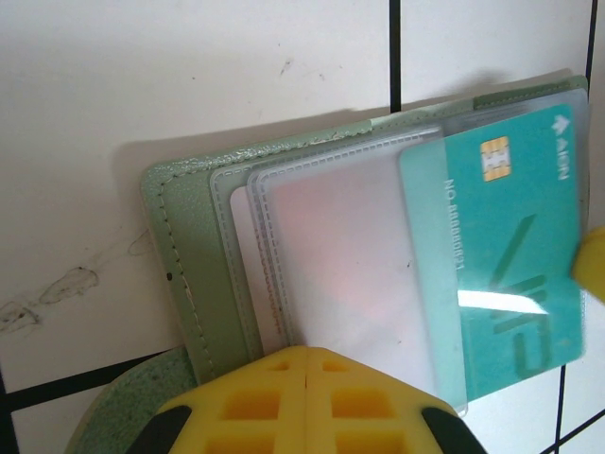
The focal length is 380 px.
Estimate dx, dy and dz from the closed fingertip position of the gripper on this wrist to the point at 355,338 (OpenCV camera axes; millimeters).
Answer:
(13, -5, 7)

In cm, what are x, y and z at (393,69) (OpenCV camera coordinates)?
(2.6, -4.4, 10.2)

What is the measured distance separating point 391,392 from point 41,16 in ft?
0.30

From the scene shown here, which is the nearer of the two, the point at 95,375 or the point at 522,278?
the point at 95,375

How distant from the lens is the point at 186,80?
0.08 meters

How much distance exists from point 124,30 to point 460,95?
0.10 m

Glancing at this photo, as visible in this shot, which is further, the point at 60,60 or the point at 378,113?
the point at 378,113

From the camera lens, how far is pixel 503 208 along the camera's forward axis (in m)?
0.11

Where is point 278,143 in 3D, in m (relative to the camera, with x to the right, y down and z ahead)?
(-0.005, -0.020, 0.087)

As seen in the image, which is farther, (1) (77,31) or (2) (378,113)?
(2) (378,113)

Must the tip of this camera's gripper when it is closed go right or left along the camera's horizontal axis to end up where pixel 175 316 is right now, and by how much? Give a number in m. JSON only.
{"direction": "left", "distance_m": 0.029}

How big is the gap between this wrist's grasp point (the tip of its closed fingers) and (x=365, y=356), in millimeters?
19

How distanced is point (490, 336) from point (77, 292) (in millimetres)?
114

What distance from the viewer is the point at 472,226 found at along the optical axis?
0.346ft

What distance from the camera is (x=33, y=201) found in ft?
0.23

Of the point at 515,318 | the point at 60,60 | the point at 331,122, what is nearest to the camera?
the point at 60,60

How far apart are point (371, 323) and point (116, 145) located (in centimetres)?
7.6

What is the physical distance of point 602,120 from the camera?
0.16 meters

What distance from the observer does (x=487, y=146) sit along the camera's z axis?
0.330ft

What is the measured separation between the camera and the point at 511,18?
0.398 feet

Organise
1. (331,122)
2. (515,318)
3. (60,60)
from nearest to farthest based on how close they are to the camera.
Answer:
(60,60) < (331,122) < (515,318)

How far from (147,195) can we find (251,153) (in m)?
0.02

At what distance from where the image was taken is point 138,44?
0.07m

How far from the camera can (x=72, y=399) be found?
0.08m

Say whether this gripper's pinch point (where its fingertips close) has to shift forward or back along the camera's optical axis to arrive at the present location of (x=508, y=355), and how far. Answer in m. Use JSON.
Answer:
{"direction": "forward", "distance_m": 0.026}

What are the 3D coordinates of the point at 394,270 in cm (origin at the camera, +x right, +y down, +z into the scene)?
(2.6, 1.1, 10.2)
